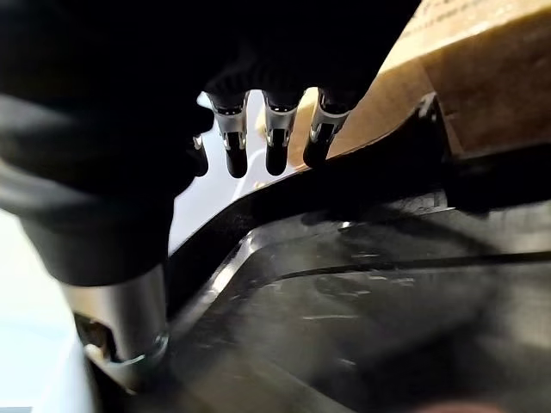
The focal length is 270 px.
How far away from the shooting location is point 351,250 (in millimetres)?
166

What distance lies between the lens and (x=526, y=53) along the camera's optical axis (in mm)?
107

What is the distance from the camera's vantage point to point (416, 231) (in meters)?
0.150

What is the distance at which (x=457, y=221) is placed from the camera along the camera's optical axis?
0.458 feet

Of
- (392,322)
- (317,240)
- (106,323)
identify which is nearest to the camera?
(106,323)

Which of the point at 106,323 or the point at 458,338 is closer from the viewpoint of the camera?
the point at 106,323

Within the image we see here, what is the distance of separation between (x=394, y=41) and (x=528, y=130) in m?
0.115

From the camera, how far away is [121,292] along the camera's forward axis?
6.6 cm

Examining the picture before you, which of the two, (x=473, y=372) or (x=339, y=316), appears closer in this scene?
(x=473, y=372)

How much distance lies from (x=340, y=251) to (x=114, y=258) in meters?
0.138

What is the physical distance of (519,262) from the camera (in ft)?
0.367

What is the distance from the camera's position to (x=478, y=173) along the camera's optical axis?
14.1 centimetres

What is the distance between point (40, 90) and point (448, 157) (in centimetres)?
16.7

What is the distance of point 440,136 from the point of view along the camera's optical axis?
135 millimetres

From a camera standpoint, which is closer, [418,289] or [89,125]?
[89,125]

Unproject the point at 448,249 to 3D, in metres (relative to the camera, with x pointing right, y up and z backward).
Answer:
(0.091, -0.015, -0.133)

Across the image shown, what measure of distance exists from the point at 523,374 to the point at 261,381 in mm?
102

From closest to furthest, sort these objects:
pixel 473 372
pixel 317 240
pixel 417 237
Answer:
pixel 473 372 → pixel 417 237 → pixel 317 240

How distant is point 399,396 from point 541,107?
5.49 inches

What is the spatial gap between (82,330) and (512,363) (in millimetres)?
135

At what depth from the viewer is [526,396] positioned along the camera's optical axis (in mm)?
83

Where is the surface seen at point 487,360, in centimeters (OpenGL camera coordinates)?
(8.0, -5.0, -9.6)

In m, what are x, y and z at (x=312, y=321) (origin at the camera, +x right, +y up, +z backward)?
(0.026, -0.054, -0.144)
